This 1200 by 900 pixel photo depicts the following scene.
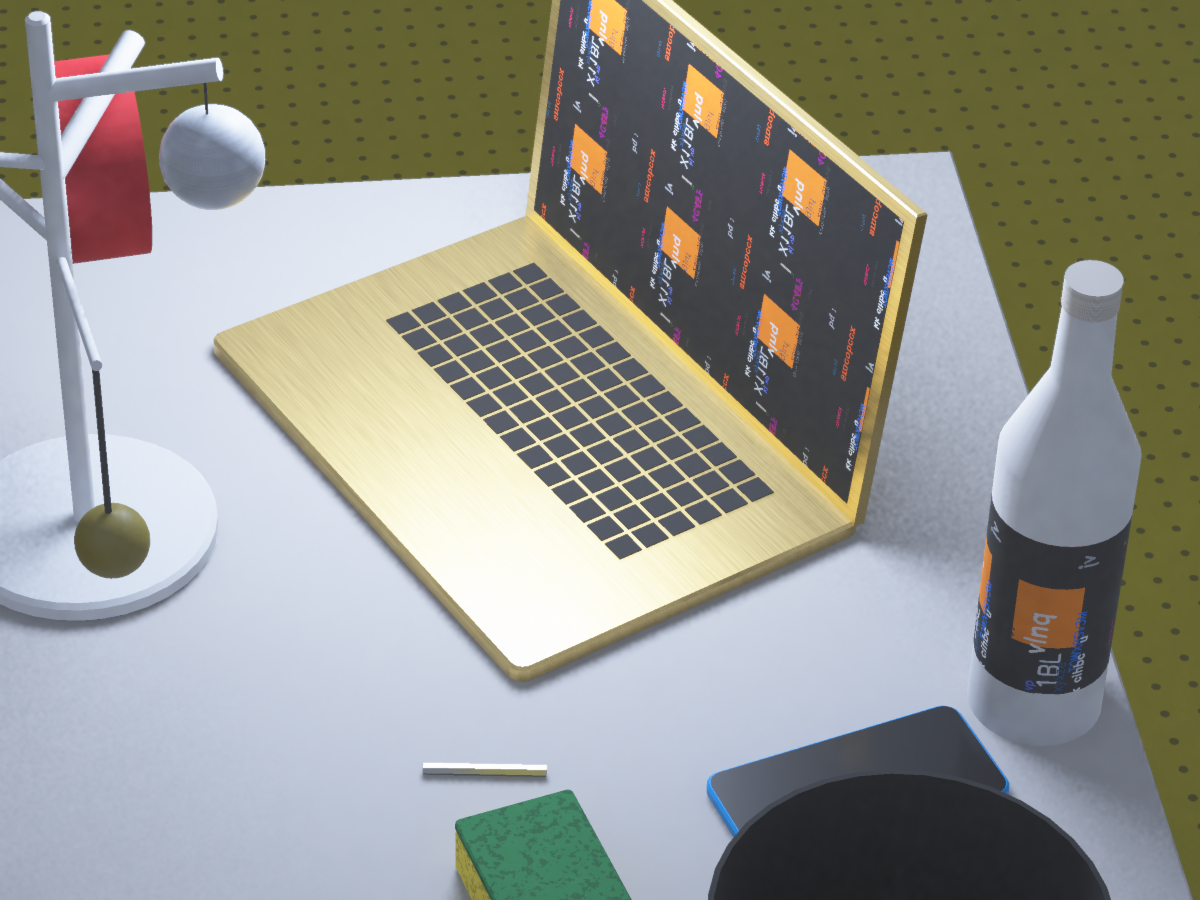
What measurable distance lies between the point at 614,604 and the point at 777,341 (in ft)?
0.643

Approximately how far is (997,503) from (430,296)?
494 mm

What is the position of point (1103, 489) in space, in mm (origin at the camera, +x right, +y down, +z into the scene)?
(264, 21, 1883)

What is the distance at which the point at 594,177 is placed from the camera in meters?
2.261

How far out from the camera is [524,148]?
401.8 cm

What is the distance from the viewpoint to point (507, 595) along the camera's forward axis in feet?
6.786

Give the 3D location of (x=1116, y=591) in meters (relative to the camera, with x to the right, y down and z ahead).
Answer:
(0.281, 0.077, 1.951)

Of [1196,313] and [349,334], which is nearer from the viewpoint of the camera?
[349,334]

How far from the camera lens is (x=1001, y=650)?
77.55 inches

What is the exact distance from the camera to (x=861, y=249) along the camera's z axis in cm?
204.3

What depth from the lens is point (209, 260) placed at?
231.9 cm

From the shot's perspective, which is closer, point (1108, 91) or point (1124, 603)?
point (1124, 603)

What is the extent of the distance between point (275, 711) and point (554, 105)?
0.478 metres

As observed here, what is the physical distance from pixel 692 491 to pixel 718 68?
0.823 ft

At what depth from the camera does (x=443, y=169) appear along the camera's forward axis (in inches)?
156.89

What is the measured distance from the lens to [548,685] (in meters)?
2.030

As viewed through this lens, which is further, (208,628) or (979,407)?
(979,407)

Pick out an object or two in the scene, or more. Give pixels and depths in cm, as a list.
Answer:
- ball (212, 157): 190.3 cm
- bottle (1058, 532): 189.9 cm
